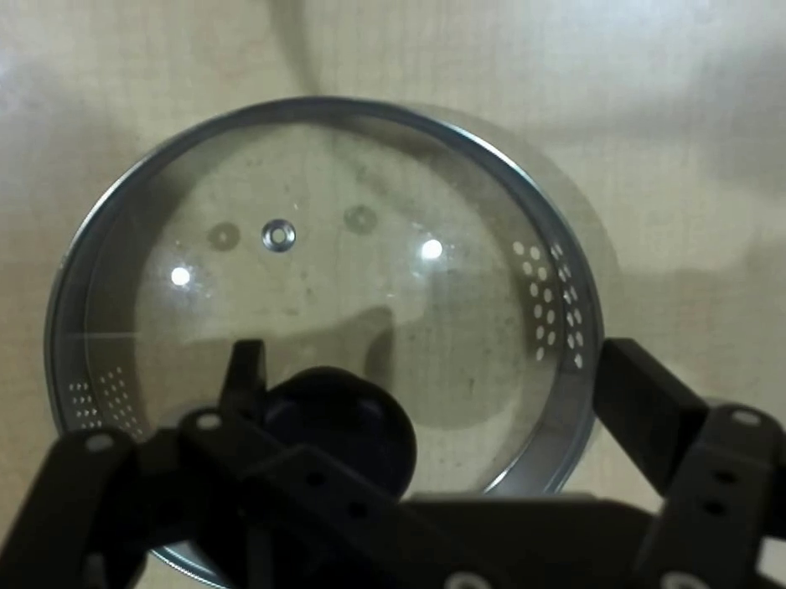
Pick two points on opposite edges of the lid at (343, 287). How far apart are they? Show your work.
Real size ≈ 20.5 cm
Opposite edges: (73, 241), (603, 333)
Size in the image = √((603 - 73)² + (333 - 241)²) = 538 px
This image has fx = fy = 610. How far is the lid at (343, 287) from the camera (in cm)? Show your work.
Depth = focal length · real size / size in the image = 610 · 20.5 / 538 = 23.2 cm
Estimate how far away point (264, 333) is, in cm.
25.5
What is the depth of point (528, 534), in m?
0.090
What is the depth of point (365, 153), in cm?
23.2
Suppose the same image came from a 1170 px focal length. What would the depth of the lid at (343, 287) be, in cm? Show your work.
Depth = focal length · real size / size in the image = 1170 · 20.5 / 538 = 44.6 cm
